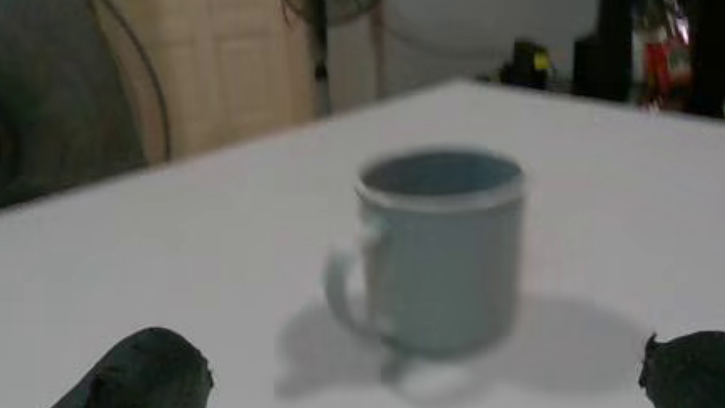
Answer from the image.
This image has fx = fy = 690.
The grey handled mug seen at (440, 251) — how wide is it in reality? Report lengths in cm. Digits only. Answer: 8.0
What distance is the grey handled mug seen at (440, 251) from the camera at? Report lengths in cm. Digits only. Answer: 30.3
